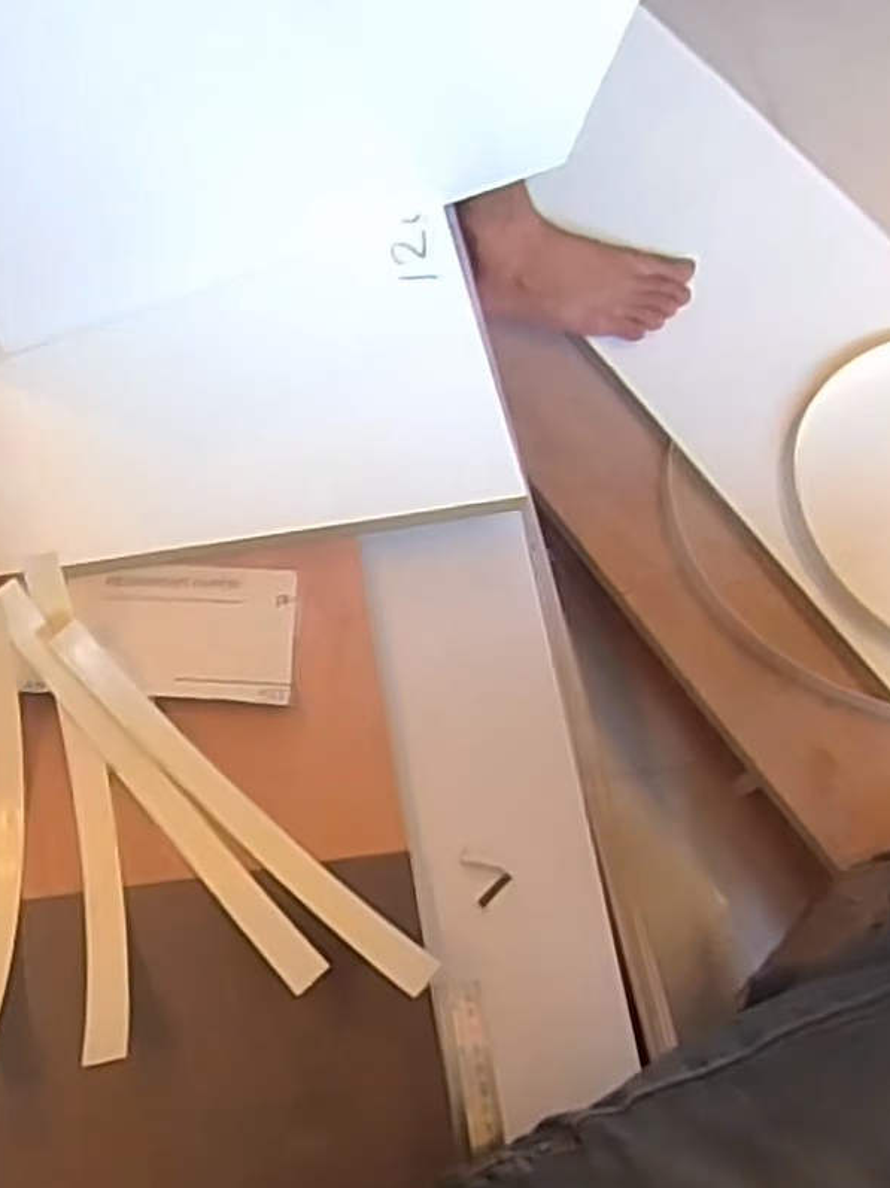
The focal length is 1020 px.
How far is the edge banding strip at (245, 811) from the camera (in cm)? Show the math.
Edges: (25, 574), (418, 993)
True size ≈ 34.3 cm
Apparent size = √((418 − 25)² + (993 − 574)²) = 574 px
Distance from the camera = focal length × true size / apparent size = 1020 × 34.3 / 574 = 61.0 cm
